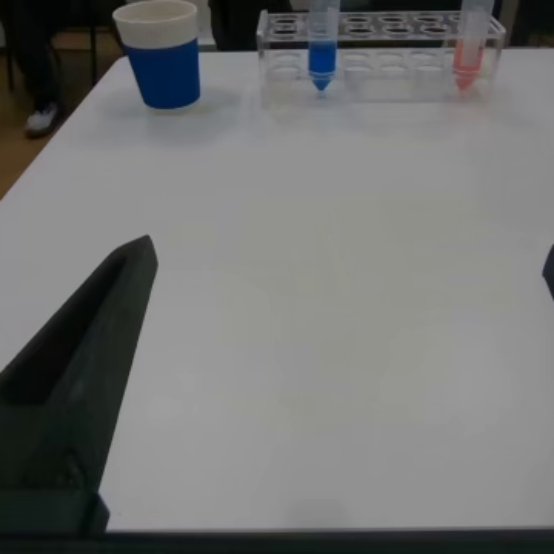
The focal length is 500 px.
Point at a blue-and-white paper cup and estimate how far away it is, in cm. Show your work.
Location: (156, 23)
Endpoints: (128, 57), (197, 51)
Size in the image = √((197 - 128)² + (57 - 51)²) = 69 px
Actual size ≈ 6.4 cm
Distance from the camera = focal length × actual size / size in the image = 500 × 6.4 / 69 = 46.4 cm
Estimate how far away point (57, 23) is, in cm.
220.4
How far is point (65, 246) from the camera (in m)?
0.350
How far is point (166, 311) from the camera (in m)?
0.304
